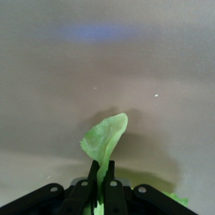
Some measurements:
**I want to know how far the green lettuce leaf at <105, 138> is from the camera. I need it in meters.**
0.146 m

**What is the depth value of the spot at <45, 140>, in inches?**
6.9 in

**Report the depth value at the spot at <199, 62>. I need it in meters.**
0.115 m

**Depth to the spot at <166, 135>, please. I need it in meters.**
0.152 m

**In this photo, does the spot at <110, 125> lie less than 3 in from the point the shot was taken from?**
No

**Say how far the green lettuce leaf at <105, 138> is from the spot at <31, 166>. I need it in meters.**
0.109 m

